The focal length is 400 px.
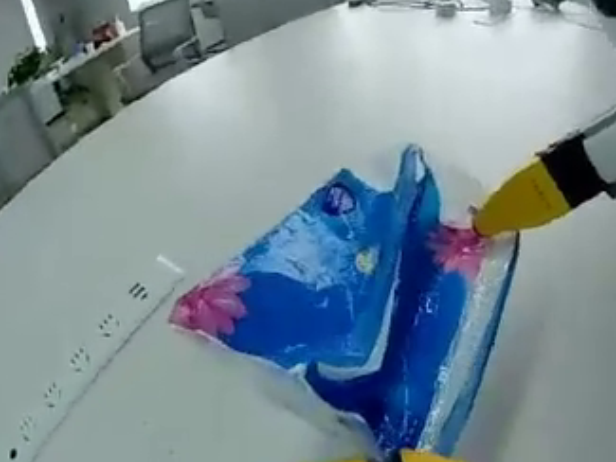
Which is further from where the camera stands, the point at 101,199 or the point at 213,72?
the point at 213,72

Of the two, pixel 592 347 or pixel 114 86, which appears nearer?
pixel 592 347

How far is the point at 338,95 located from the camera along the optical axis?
563mm

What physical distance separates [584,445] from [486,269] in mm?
124

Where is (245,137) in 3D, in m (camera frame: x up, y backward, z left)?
(0.124, -0.518, 0.085)

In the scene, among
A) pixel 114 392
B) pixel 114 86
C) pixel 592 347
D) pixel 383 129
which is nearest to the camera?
pixel 592 347

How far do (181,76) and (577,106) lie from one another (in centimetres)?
83.1

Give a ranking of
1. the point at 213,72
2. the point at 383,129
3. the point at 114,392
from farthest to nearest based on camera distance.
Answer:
the point at 213,72 > the point at 383,129 > the point at 114,392

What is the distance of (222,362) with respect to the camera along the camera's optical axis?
0.862ft

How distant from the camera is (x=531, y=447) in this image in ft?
0.552

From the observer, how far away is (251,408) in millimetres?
232

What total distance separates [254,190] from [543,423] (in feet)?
1.102

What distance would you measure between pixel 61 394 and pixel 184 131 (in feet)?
1.399

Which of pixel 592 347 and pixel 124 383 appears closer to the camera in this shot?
pixel 592 347

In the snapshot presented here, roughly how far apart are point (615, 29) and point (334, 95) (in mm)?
451

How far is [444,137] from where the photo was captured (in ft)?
1.379

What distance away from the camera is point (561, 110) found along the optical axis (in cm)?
43.3

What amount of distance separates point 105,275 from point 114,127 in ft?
1.582

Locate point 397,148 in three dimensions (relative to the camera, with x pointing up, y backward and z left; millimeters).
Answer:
(90, -417, -93)

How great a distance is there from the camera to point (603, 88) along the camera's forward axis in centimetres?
48.0

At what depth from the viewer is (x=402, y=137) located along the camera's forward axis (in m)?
0.435

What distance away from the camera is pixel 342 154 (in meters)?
0.430

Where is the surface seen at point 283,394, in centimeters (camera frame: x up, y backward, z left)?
(-10.0, -23.4, 1.8)
